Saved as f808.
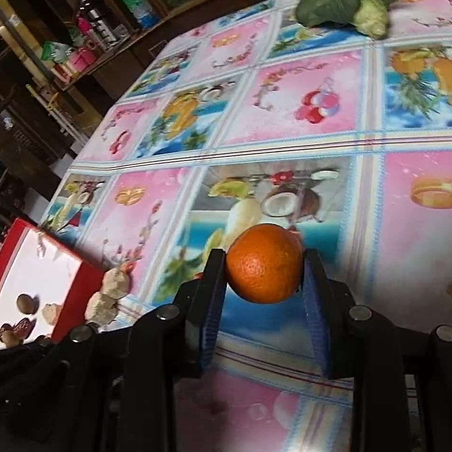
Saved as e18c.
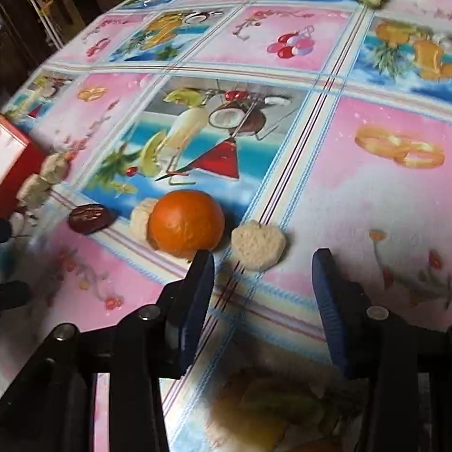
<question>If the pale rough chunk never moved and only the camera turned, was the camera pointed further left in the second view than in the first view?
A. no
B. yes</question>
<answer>B.</answer>
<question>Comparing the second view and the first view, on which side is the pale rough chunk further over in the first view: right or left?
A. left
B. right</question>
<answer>A.</answer>
